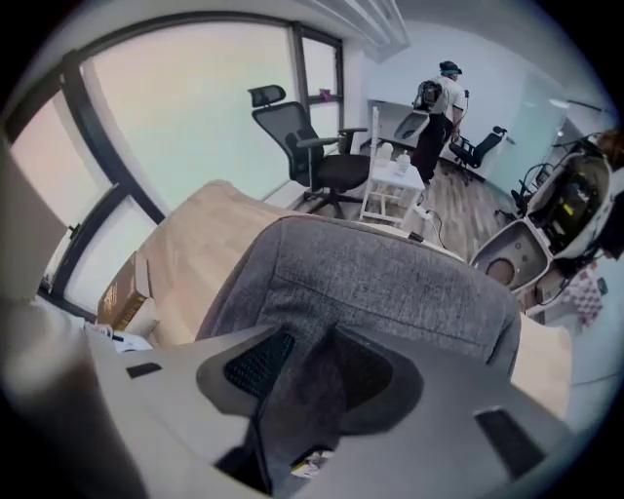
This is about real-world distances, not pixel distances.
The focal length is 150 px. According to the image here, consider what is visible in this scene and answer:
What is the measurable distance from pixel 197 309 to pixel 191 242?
0.565 feet

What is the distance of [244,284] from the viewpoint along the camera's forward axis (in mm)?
114

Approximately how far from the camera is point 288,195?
1.499m

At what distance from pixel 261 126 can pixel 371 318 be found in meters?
1.206

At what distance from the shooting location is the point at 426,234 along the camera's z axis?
114.4cm

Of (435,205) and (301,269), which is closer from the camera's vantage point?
(301,269)

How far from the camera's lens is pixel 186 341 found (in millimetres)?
170

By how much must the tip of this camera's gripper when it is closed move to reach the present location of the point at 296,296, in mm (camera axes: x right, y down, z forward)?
(-4, -21, 1)

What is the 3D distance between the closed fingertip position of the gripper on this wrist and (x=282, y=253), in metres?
0.057

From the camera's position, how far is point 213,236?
0.937ft

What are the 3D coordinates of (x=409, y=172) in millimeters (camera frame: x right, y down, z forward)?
(763, -638, 939)

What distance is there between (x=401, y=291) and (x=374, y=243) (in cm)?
4.0

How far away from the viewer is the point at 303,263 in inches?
4.42

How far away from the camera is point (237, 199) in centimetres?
35.2

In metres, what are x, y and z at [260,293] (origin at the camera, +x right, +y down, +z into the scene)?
(-0.041, 0.032, 0.113)

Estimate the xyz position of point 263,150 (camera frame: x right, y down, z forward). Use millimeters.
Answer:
(-437, -937, 1143)

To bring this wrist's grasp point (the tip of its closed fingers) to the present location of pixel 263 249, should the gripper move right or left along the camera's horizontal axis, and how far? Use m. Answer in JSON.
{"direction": "left", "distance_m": 0.034}

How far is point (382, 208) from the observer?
4.318 feet

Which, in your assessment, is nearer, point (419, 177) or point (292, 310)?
point (292, 310)

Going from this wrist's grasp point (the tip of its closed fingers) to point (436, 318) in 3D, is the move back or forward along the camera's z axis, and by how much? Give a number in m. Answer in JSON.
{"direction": "back", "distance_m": 0.029}

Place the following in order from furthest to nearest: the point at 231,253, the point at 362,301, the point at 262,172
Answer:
the point at 262,172 → the point at 231,253 → the point at 362,301

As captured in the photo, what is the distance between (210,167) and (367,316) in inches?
50.11

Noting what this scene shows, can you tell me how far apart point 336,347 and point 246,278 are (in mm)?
86

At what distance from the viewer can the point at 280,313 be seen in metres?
0.107

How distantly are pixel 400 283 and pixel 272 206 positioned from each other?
0.993ft

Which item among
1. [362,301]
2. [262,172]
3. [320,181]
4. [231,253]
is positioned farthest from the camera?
[262,172]
